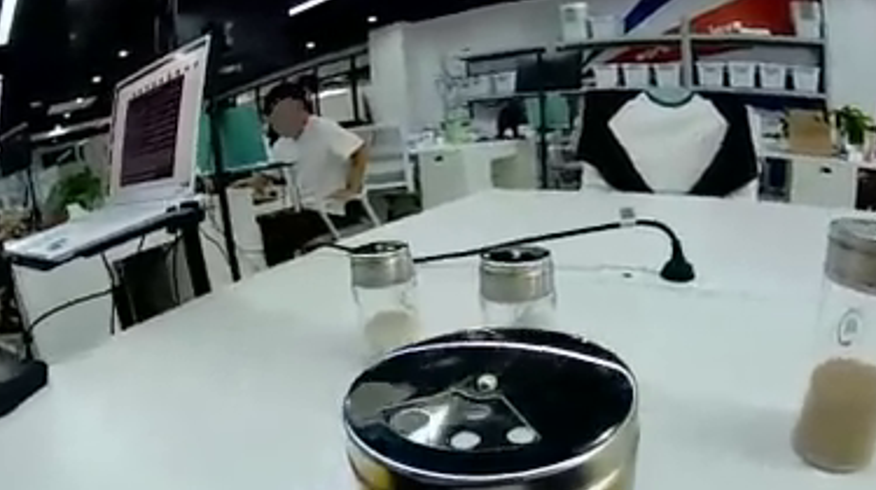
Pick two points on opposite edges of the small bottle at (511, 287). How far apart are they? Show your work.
Real size ≈ 4.2 cm
Opposite edges: (480, 287), (552, 287)
Size in the image = 552 - 480 = 72 px
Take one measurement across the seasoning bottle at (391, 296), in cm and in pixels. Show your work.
Real size ≈ 4.2 cm
Opposite edges: (355, 300), (415, 295)
Size in the image = sqrt((415 - 355)^2 + (300 - 295)^2) = 60 px
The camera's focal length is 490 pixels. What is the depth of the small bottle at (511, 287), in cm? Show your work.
Distance = focal length * real size / size in the image = 490 * 4.2 / 72 = 28.6 cm
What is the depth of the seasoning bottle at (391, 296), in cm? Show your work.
Distance = focal length * real size / size in the image = 490 * 4.2 / 60 = 34.3 cm
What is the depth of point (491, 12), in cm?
535.3
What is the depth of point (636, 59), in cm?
470.6
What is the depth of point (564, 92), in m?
3.645
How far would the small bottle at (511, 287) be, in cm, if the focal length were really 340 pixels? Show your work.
Distance = focal length * real size / size in the image = 340 * 4.2 / 72 = 19.8 cm
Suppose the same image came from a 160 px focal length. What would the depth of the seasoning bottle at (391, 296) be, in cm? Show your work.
Distance = focal length * real size / size in the image = 160 * 4.2 / 60 = 11.2 cm
